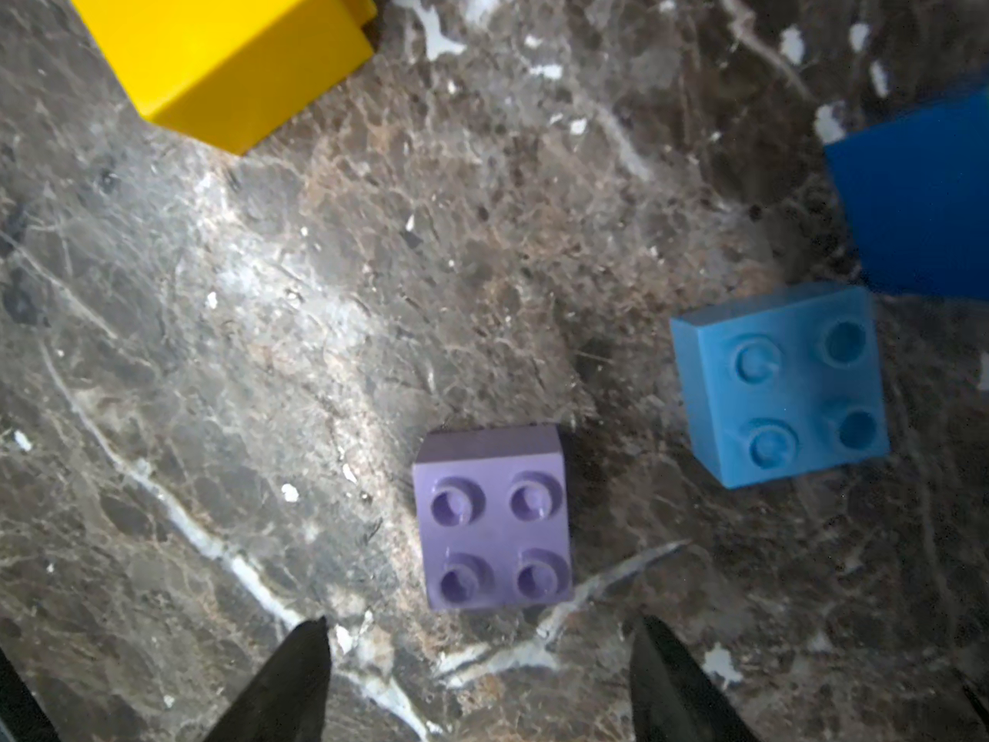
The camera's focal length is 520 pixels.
How far should I advance the hand so its fingertips are level with the light-blue brick near (777, 358)? I need it in millimetres.

24 millimetres.

What three-part shift, in the hand's frame, reaches the lilac brick near (489, 476)? I need it in millimetres.

Right: 3 millimetres, up: 18 millimetres and forward: 23 millimetres.

wrist camera vertical offset from the tool axis to the light-blue brick near (777, 358)
[A] up: 43 millimetres
[B] down: 43 millimetres

[A]

Can you confirm the light-blue brick near (777, 358) lies to the right of the end effector?
[A] No
[B] Yes

[B]

